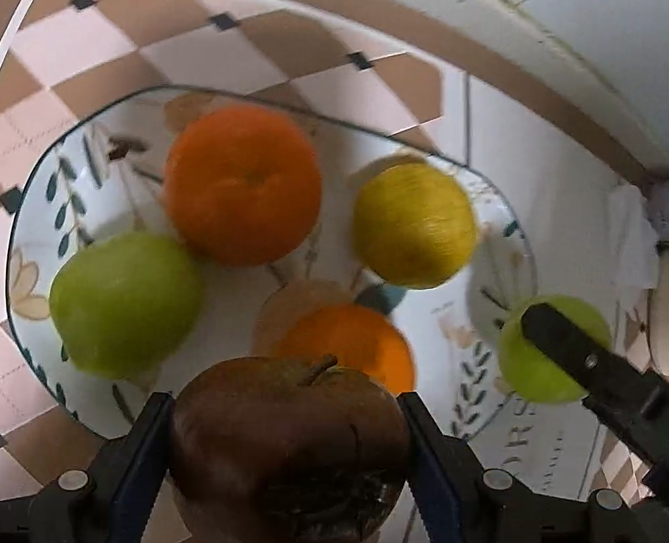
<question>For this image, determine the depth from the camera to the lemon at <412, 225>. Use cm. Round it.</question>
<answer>16 centimeters</answer>
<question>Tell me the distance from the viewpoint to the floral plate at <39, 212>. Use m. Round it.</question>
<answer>0.13 meters</answer>
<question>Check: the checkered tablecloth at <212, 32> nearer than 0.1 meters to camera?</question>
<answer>nope</answer>
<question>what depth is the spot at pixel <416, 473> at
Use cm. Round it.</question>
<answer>9 centimeters</answer>
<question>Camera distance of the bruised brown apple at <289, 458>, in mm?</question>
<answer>74 millimeters</answer>
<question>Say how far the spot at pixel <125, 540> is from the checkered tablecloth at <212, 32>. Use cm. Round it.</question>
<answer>22 centimeters</answer>
